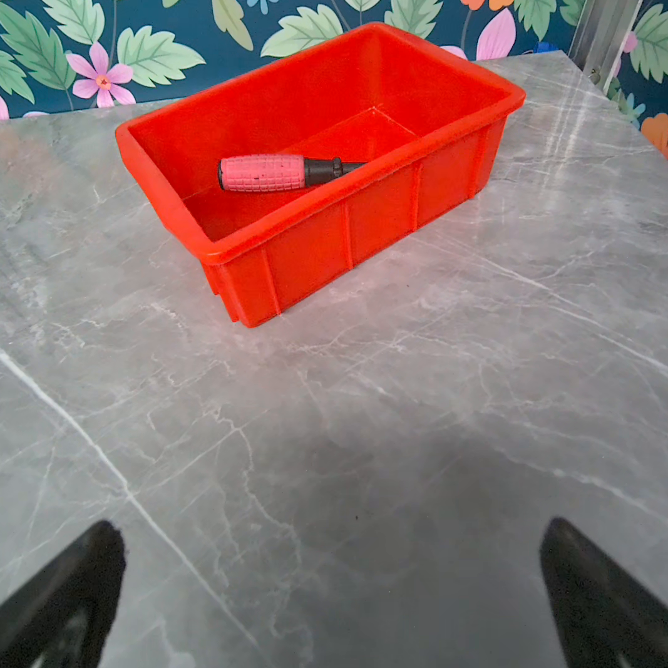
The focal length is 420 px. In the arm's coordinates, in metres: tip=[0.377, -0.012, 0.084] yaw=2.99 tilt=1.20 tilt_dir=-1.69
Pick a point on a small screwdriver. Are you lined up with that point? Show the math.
Small screwdriver: pixel (269, 173)
Spot straight below the gripper: (339, 600)
Error right in the image: about -0.035 m
Error up in the image: about 0.207 m
Image right, in the arm's axes = (cos(yaw), sin(yaw)) = (cos(2.99), sin(2.99)) = (-0.989, 0.151)
Image up, in the arm's axes = (-sin(yaw), cos(yaw)) = (-0.151, -0.989)
Move = error right * image right + error up * image up = -0.035 * (-0.989, 0.151) + 0.207 * (-0.151, -0.989) = (0.003, -0.210) m
Goal = tip + move = (0.377, -0.012) + (0.003, -0.210) = (0.380, -0.222) m
Distance to move = sqrt(0.003^2 + (-0.210)^2) = 0.210 m
Lined up (within 0.02 m)? 0.210 >= 0.02, so no
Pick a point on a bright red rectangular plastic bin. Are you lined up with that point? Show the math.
Bright red rectangular plastic bin: pixel (316, 249)
Spot straight below the gripper: (339, 600)
Error right in the image: about -0.004 m
Error up in the image: about 0.133 m
Image right, in the arm's axes = (cos(yaw), sin(yaw)) = (cos(2.99), sin(2.99)) = (-0.989, 0.151)
Image up, in the arm's axes = (-sin(yaw), cos(yaw)) = (-0.151, -0.989)
Move = error right * image right + error up * image up = -0.004 * (-0.989, 0.151) + 0.133 * (-0.151, -0.989) = (-0.016, -0.132) m
Goal = tip + move = (0.377, -0.012) + (-0.016, -0.132) = (0.361, -0.144) m
Distance to move = sqrt((-0.016)^2 + (-0.132)^2) = 0.133 m
Lined up (within 0.02 m)? 0.133 >= 0.02, so no
